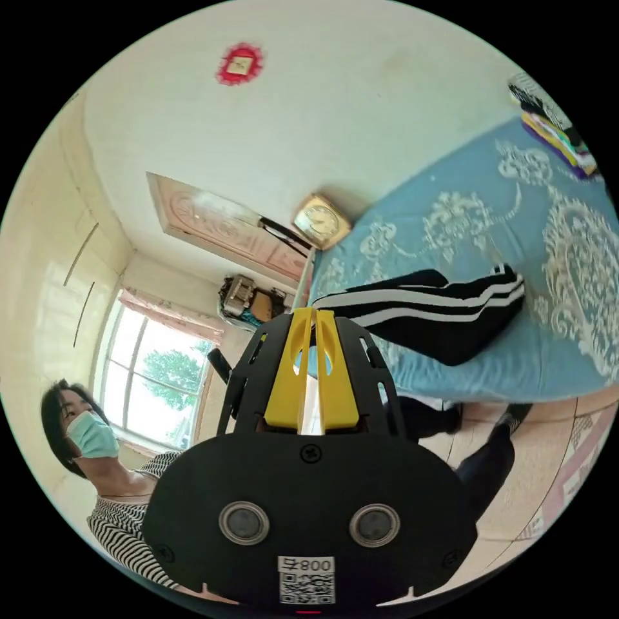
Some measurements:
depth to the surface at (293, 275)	2.28 metres
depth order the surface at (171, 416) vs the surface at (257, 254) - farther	the surface at (171, 416)
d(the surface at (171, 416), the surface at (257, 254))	3.26 metres
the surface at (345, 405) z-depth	0.06 metres
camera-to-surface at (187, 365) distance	2.70 metres
